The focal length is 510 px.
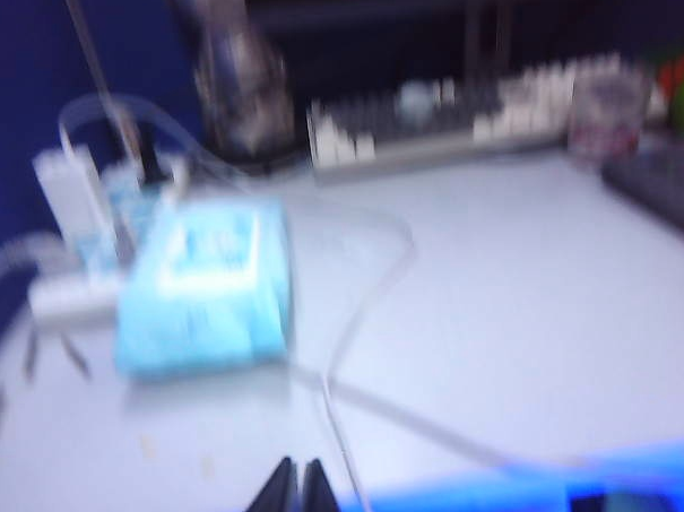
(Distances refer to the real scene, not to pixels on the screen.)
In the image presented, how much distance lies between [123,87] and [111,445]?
1.847ft

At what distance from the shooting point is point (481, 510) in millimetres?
285

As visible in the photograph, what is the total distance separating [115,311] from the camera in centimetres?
43.9

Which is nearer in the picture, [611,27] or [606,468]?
[606,468]

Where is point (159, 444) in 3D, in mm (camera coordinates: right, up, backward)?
(-114, -119, -325)

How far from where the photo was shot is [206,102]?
659 mm

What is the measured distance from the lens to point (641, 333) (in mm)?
353

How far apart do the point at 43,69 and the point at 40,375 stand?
1.184 feet

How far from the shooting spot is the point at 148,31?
2.288ft

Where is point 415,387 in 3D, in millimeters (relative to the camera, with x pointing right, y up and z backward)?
(49, -87, -337)

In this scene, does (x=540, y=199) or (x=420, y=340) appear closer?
(x=420, y=340)

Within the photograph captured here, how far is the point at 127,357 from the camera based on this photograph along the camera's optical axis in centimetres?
34.8

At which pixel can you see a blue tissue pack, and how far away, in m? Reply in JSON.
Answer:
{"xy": [207, 286], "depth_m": 0.372}

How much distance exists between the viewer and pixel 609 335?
1.167ft

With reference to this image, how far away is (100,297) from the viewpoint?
1.413 feet

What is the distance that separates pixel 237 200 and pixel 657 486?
1.627 ft

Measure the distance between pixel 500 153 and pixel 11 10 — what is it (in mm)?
554

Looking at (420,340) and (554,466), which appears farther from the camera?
(420,340)
